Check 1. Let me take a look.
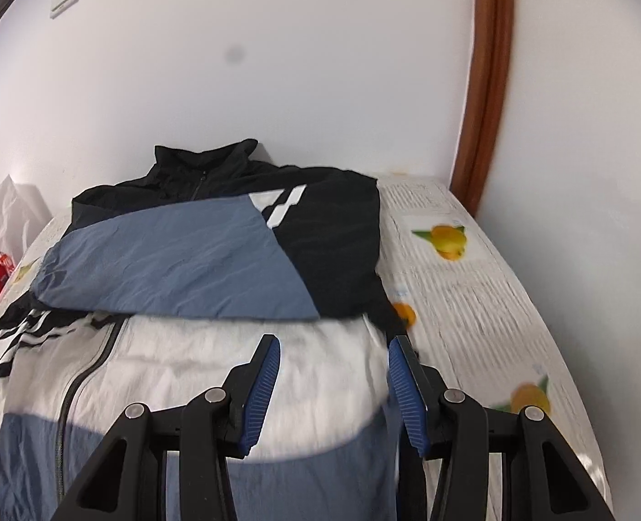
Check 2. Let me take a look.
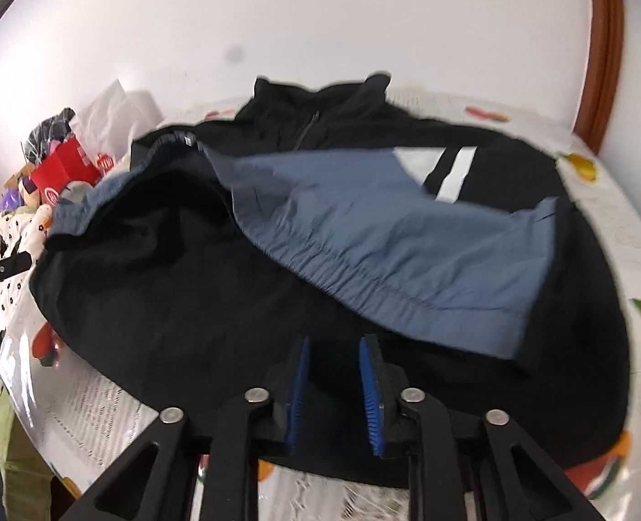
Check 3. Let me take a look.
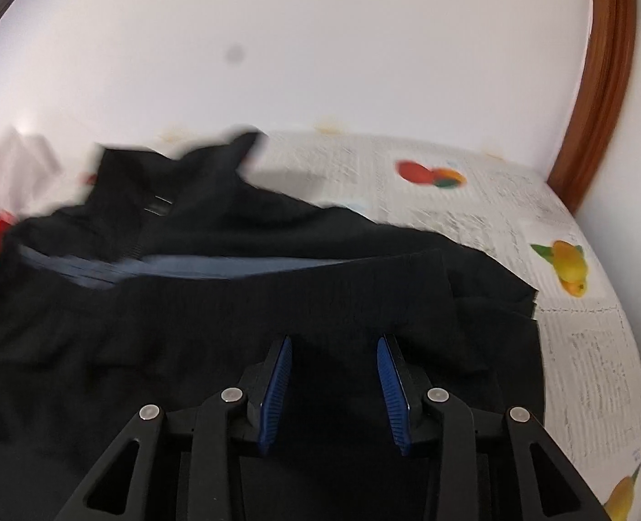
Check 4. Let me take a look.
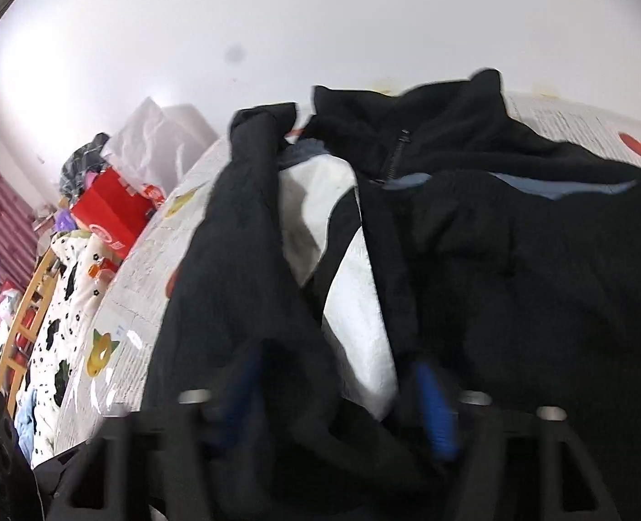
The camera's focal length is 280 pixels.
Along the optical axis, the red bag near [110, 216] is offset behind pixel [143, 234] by 17.9 cm.
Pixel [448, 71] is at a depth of 28.6 cm.
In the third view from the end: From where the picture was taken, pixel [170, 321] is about 17.6 cm away.
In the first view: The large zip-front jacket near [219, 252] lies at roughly 30.4 cm from the camera.
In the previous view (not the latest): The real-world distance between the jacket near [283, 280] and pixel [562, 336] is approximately 22.7 cm.
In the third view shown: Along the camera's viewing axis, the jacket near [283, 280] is 13.6 cm out.
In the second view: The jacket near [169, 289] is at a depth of 19.4 cm.
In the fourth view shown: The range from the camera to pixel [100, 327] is 31.1 cm.
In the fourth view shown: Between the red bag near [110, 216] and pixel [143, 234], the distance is 31.9 cm.
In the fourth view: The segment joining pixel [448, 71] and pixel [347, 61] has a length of 14.3 cm.
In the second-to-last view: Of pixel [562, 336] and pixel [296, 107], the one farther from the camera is pixel [296, 107].
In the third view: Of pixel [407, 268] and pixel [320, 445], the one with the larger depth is pixel [407, 268].
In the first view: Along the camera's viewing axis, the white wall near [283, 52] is 35.3 cm out.
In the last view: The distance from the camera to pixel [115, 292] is 34.3 cm.
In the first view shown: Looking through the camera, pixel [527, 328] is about 25.4 cm away.
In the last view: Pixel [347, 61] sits 33.4 cm from the camera.
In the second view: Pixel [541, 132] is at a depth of 34.3 cm.
